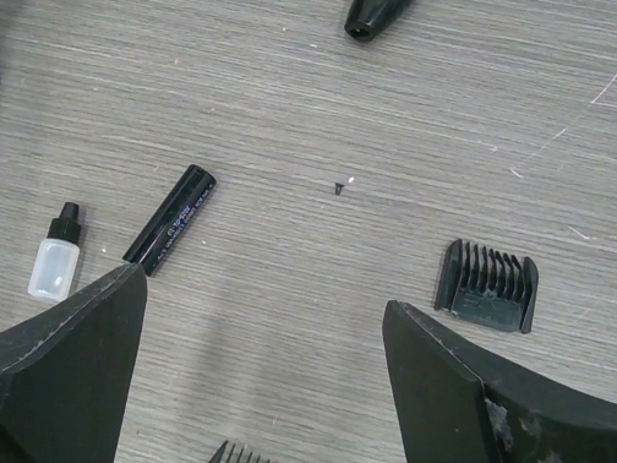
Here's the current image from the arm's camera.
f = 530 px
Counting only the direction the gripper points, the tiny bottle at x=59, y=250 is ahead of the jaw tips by 0.097 m.
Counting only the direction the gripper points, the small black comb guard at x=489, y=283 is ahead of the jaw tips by 0.083 m.
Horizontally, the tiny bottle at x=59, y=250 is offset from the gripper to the left.
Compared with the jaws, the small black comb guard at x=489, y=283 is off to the right.
